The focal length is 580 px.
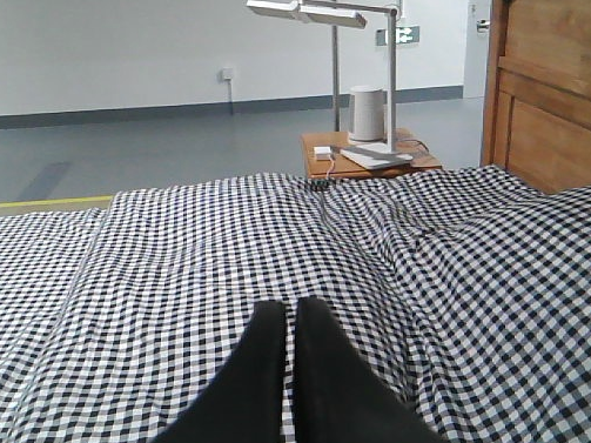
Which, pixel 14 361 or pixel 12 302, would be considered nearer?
pixel 14 361

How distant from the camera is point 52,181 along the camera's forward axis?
3315 millimetres

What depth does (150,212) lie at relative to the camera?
4.279 ft

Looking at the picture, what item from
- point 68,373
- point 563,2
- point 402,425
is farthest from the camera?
point 563,2

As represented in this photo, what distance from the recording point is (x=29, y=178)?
11.098ft

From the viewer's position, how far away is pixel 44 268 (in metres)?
1.21

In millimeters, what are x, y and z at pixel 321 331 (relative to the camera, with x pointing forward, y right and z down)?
(101, 5, 19)

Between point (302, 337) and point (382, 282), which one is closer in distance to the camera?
point (302, 337)

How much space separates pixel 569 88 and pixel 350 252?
1.852ft

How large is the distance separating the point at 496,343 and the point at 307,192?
0.68 m

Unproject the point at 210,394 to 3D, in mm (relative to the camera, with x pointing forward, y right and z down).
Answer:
(80, -11, 23)

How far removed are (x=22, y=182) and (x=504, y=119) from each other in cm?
277.8

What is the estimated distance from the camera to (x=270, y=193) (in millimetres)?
1305

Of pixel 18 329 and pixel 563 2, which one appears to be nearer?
pixel 18 329

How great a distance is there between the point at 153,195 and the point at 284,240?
46.5 cm

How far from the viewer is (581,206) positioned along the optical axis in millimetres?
888

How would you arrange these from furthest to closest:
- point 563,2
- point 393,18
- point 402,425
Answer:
point 393,18
point 563,2
point 402,425

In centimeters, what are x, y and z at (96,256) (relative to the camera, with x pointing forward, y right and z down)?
(112.1, -37.9, 6.7)

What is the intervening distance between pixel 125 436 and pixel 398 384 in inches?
12.93

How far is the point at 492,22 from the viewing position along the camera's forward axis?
146.1 centimetres

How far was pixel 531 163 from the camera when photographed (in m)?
1.36

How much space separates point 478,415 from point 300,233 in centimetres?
48.8

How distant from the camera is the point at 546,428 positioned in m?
0.65
